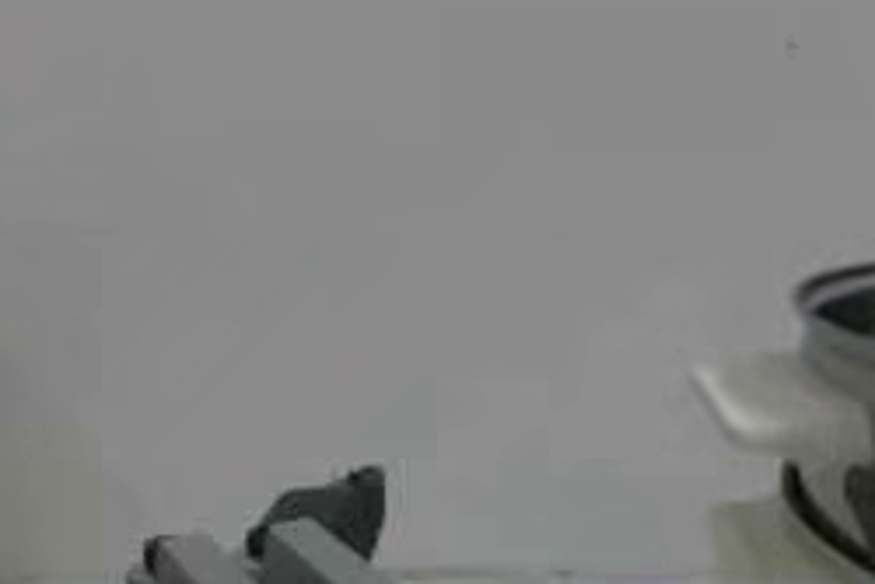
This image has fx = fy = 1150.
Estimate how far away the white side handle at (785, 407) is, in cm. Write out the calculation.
Physical size: about 5.0 cm
Opposite edges: (708, 407), (862, 407)
Size in the image = 862 - 708 = 154 px
Distance = focal length * physical size / size in the image = 1150 * 5.0 / 154 = 37.3 cm
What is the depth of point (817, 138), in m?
0.68
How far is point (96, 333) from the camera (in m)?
0.69
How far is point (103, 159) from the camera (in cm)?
67.3
